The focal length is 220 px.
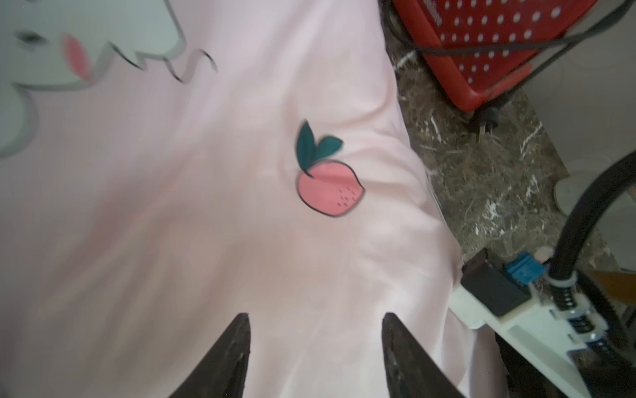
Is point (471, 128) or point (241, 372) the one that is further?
point (471, 128)

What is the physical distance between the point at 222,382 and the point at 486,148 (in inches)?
17.25

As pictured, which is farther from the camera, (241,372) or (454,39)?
(454,39)

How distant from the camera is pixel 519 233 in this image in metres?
0.346

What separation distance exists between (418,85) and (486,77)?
8.6cm

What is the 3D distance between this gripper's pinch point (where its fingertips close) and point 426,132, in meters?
0.320

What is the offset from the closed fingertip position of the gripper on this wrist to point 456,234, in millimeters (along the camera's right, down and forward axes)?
(196, -2, 216)

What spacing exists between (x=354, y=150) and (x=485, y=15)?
0.836ft

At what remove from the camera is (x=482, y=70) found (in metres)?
0.307

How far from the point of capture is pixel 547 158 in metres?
0.392

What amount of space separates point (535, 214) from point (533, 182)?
0.051m

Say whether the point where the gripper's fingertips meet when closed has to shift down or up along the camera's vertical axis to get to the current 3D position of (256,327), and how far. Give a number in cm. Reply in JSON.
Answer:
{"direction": "down", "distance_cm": 5.4}

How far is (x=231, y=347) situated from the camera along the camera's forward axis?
0.073 meters

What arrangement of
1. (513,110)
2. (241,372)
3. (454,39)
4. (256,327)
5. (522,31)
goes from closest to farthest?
(241,372)
(256,327)
(522,31)
(454,39)
(513,110)

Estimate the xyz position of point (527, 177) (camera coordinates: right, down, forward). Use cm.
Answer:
(35.3, -3.1, 37.0)

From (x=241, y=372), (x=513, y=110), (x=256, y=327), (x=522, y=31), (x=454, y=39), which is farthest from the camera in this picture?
(x=513, y=110)

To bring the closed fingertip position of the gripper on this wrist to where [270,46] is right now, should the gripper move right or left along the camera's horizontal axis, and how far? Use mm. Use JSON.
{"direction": "left", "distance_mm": 39}

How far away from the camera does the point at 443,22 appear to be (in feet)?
1.062

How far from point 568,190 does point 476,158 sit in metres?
0.185

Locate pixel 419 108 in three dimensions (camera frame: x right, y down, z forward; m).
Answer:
(0.157, -0.126, 0.337)

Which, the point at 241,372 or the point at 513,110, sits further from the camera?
the point at 513,110

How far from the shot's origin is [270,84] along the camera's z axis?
19.2cm

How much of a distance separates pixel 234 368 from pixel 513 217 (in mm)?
435

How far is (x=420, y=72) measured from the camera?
351mm

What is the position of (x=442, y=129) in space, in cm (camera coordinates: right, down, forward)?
(19.4, -9.9, 34.1)

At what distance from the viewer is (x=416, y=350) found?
0.071 meters

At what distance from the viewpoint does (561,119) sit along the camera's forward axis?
16.33 inches
